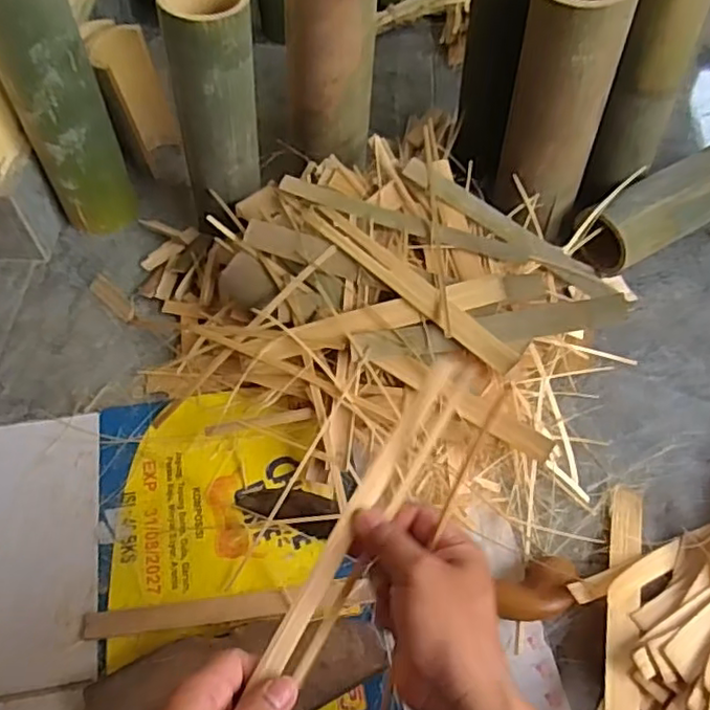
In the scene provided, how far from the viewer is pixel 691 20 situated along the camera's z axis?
70.0cm

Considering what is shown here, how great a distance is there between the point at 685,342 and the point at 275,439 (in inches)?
19.10

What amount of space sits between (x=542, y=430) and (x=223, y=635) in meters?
0.362

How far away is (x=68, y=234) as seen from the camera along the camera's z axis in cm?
86.6

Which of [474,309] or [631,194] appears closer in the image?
[474,309]

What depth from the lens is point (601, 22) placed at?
2.145 feet

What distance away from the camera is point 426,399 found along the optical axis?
1.438 ft

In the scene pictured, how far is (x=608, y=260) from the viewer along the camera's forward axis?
80.4 centimetres

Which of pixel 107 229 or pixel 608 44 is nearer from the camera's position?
pixel 608 44

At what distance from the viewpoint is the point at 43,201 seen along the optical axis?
32.54 inches

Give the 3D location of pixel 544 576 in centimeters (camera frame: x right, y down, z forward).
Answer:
(17.1, 20.3, 56.0)

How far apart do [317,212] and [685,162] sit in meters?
0.478

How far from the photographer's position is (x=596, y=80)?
2.310ft

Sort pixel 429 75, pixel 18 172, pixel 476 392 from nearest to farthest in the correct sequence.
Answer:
pixel 476 392, pixel 18 172, pixel 429 75

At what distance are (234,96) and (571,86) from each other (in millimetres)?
344

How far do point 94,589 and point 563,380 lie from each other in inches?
20.73

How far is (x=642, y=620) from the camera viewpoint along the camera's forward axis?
0.544 meters

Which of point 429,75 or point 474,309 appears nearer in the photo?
point 474,309

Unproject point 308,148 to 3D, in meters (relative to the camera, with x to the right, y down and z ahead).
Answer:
(-0.054, -0.241, 0.823)

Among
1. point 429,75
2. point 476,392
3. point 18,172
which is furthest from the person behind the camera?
point 429,75

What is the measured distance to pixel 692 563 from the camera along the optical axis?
0.584 meters

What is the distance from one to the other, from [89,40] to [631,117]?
2.084 ft

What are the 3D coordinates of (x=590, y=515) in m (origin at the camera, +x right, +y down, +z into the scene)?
(0.234, 0.163, 0.622)
